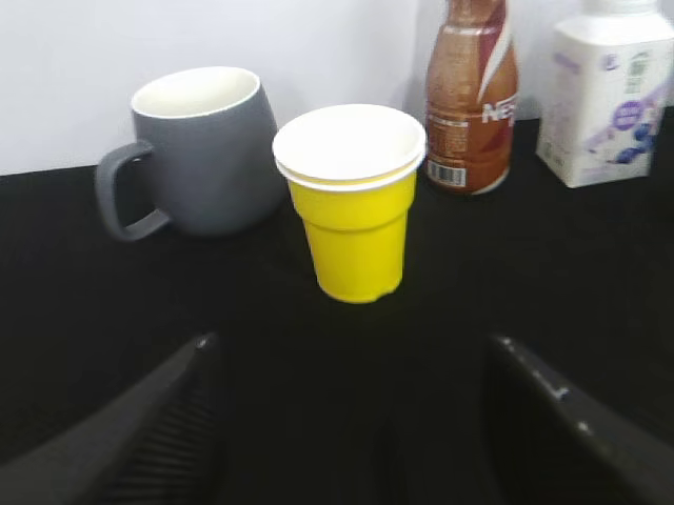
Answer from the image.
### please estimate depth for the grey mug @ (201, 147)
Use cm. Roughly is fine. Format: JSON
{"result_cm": 29}

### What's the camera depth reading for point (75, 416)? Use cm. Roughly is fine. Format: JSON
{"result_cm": 22}

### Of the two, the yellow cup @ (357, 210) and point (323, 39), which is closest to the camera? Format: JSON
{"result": "yellow cup @ (357, 210)"}

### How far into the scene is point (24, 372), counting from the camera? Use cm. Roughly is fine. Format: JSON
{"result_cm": 25}

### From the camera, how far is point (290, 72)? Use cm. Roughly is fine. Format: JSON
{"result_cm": 39}

